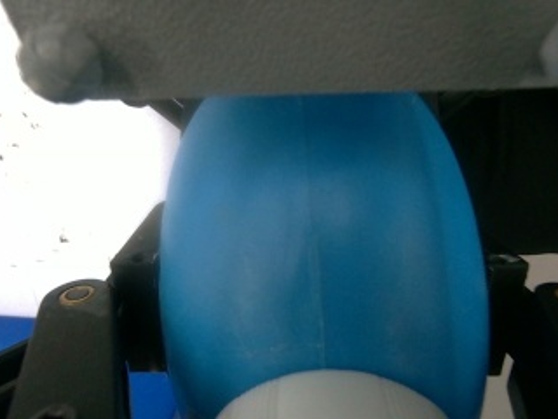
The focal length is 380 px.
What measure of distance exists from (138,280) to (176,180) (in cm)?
2.2

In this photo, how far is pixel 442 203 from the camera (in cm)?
6.7

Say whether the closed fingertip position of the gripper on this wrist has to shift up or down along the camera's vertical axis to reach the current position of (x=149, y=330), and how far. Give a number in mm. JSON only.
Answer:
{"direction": "down", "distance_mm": 18}

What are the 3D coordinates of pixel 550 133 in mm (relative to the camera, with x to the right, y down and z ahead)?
(241, -68, 345)

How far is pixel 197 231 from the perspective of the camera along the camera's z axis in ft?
0.224

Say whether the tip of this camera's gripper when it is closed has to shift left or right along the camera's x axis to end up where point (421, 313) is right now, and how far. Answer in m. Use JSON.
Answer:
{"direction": "right", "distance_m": 0.018}

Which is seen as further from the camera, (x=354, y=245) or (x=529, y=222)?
(x=529, y=222)

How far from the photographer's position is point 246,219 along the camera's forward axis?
0.066 metres

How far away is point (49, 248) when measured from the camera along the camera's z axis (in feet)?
0.988

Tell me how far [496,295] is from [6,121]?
0.318 m

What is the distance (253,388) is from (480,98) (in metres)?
0.393

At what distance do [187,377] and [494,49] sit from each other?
0.222 feet

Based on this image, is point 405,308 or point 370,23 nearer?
point 370,23

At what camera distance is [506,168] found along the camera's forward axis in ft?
1.190

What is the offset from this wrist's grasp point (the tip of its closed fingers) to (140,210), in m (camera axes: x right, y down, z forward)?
(-0.110, -0.007, 0.170)

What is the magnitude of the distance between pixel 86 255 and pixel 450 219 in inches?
11.87

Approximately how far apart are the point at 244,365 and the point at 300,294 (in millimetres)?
15

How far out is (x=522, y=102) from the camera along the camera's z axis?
354mm

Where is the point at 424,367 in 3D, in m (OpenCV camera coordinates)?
(0.024, 0.026, 0.063)

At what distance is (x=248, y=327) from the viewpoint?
0.206 feet

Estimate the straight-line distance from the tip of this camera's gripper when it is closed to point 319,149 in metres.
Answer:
0.051

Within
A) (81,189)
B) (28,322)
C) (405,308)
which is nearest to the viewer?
(405,308)

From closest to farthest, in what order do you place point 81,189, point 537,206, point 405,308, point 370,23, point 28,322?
1. point 370,23
2. point 405,308
3. point 81,189
4. point 28,322
5. point 537,206

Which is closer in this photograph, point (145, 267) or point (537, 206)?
point (145, 267)

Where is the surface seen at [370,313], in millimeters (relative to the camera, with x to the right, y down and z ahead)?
(15, 17, 63)

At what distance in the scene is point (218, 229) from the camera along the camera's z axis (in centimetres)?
6.7

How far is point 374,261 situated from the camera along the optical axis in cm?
6.3
